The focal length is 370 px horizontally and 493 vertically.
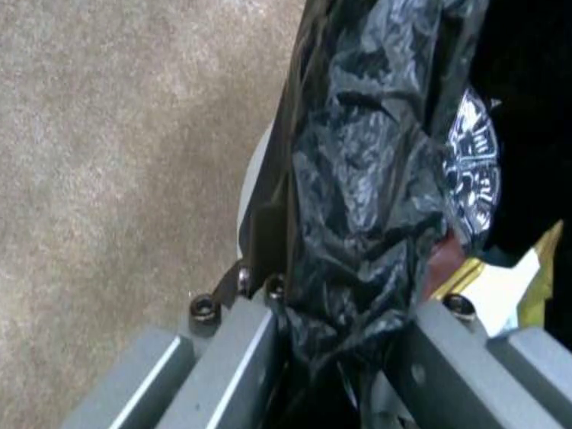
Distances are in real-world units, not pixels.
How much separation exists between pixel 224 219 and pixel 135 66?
147 mm

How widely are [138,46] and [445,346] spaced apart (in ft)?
1.189

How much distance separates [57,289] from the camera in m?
0.324

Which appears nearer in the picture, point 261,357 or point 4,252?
point 261,357

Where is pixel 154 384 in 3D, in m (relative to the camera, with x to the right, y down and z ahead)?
(-0.027, 0.026, 0.075)

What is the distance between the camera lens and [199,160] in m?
0.388

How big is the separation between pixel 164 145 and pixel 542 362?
1.148 ft

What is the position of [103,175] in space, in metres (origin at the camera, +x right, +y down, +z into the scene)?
(-0.174, -0.028, 0.343)

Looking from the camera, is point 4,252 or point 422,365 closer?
point 422,365

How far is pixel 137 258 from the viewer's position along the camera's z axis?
357mm

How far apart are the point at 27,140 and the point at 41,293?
101 mm

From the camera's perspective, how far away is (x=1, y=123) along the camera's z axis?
0.301 meters

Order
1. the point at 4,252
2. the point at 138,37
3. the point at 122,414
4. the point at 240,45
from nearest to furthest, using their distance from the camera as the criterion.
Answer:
the point at 122,414
the point at 4,252
the point at 138,37
the point at 240,45

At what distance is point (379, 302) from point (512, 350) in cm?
2.8

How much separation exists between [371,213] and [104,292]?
0.323 m

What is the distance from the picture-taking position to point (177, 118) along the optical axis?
0.378 metres

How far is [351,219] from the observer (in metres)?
0.085

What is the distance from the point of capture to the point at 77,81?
1.086 feet

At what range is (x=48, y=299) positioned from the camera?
1.050 feet

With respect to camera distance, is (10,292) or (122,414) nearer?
(122,414)

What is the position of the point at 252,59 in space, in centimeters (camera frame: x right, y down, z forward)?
(-3.8, -13.2, 41.8)

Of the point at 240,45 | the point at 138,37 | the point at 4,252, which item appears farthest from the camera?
the point at 240,45

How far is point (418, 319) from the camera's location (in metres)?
0.089
